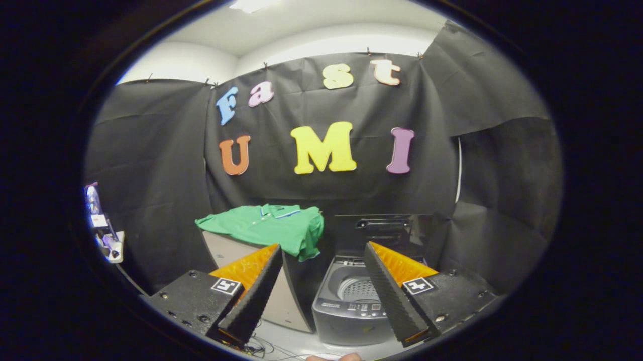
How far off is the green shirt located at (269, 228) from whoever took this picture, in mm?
422 millimetres

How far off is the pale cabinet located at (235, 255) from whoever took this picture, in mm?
385 millimetres

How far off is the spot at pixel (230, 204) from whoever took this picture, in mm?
1069 millimetres

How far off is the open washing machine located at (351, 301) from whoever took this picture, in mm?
367 millimetres

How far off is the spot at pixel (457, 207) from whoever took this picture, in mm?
641 millimetres

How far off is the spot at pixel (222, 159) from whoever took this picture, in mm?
1057 millimetres

